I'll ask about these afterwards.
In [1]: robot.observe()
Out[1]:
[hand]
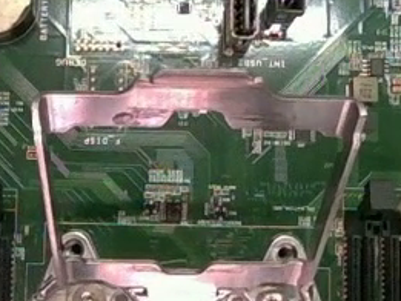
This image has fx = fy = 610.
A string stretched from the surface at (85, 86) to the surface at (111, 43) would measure 0.5 in.
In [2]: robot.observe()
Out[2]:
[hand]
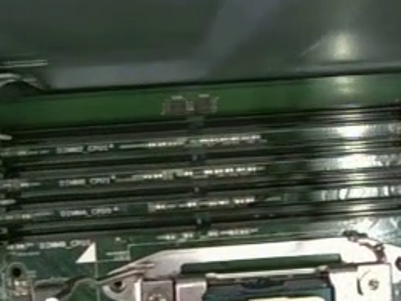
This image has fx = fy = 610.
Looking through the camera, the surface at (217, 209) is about 7.8 in away.
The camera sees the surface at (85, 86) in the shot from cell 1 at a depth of 6.4 in.
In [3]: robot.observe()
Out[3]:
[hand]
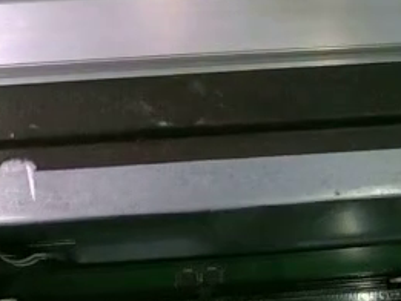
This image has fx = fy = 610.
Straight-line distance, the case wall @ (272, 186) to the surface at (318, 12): 8.6 in.
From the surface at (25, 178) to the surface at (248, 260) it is 6.2 in.
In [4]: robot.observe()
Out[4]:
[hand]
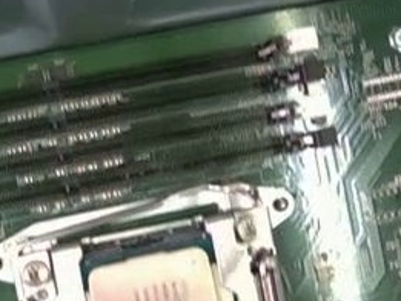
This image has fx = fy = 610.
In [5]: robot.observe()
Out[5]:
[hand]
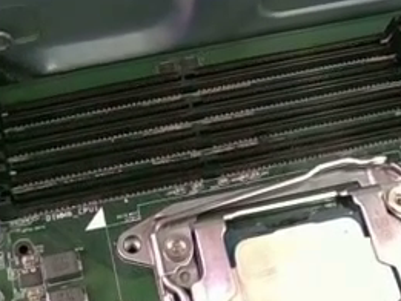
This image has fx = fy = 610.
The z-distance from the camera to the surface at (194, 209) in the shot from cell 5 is 7.2 in.
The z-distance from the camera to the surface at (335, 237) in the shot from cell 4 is 8.2 in.
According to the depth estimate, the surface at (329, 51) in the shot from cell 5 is 8.2 in from the camera.
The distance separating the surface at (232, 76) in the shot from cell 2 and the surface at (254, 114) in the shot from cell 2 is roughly 0.6 in.
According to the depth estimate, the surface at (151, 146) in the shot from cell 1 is 6.4 in from the camera.
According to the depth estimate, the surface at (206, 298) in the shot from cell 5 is 6.8 in from the camera.
